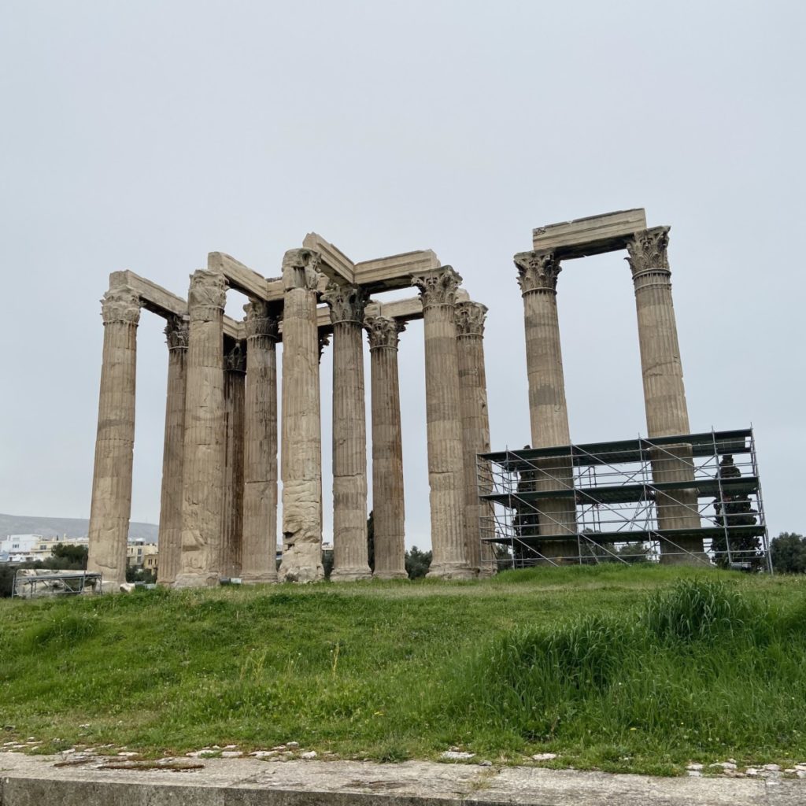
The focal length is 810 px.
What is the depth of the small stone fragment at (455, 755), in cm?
737.9
